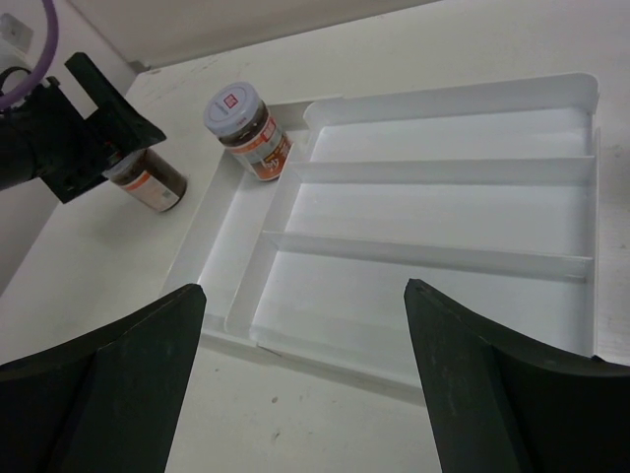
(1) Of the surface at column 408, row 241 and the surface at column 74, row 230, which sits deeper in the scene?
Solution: surface at column 74, row 230
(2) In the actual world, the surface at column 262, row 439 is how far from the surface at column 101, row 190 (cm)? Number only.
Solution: 48.5
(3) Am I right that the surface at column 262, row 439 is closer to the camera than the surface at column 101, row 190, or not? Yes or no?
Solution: yes
